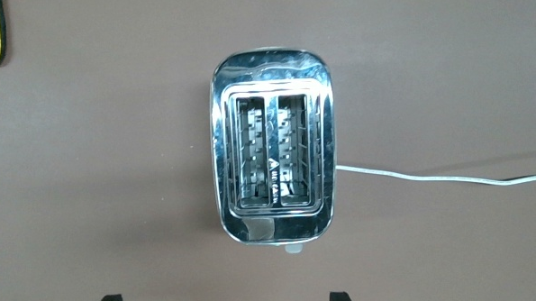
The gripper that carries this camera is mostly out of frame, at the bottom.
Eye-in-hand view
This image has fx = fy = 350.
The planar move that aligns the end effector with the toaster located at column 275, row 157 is 4.5 cm right and 4.7 cm up.
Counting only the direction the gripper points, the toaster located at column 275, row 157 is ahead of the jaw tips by 28.2 cm.
